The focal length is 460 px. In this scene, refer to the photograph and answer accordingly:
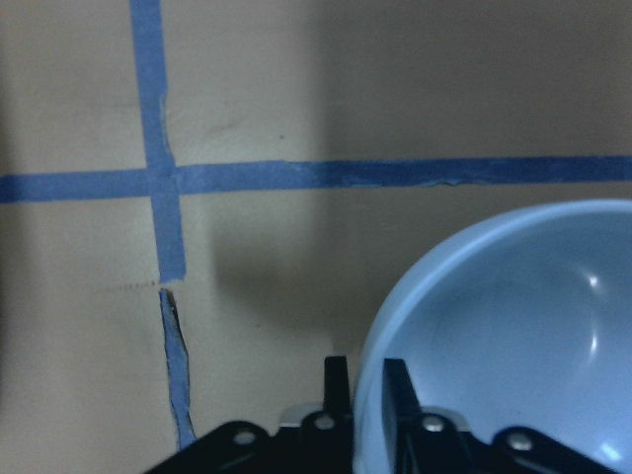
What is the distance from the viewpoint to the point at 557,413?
0.187 meters

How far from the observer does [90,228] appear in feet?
0.564

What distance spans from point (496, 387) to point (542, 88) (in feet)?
0.391

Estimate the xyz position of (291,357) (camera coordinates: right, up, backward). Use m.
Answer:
(-0.011, -0.050, -0.191)

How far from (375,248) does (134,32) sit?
116 millimetres

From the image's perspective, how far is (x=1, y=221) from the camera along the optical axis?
0.556 feet

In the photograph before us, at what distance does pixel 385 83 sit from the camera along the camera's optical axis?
16.5 centimetres

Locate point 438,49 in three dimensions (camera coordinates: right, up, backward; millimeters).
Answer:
(43, 67, -163)

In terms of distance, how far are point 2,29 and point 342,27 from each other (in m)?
0.115

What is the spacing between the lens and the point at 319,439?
0.109 m

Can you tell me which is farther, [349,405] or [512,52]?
[512,52]

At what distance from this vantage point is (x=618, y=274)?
0.169 meters

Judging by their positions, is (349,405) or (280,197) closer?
(349,405)

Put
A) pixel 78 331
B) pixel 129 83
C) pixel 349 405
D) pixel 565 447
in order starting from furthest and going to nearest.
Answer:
1. pixel 78 331
2. pixel 129 83
3. pixel 349 405
4. pixel 565 447

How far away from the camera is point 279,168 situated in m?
0.170

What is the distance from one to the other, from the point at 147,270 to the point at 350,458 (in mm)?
111

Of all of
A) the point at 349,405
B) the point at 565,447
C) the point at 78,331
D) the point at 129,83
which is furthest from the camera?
the point at 78,331

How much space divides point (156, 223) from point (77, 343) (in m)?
0.060

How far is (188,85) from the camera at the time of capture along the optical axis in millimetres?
161

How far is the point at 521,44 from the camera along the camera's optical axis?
16.4cm

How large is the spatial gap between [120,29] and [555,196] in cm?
17.1

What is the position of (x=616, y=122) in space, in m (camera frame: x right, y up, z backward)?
(0.113, 0.044, -0.173)
